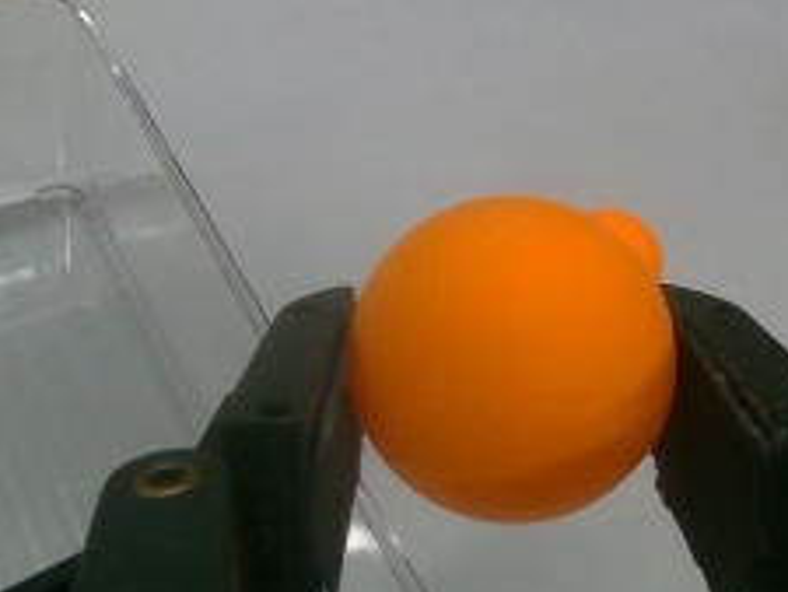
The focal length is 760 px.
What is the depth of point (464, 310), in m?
0.072
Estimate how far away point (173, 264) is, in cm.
24.4
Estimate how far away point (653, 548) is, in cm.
23.8
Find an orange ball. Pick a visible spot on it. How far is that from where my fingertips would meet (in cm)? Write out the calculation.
Where the fingertips would meet: at (496, 351), depth ≈ 11.4 cm
Orange ball: at (509, 345), depth ≈ 7.1 cm
Ahead = object depth − fingertip depth = 7.1 − 11.4 = -4.3 cm
Right of the fingertips ≈ -0.2 cm
Down from the fingertips ≈ -0.3 cm
Straight-line distance = √(ahead² + right² + down²) = √((-4.3)² + (-0.2)² + (-0.3)²) = 4.3 cm
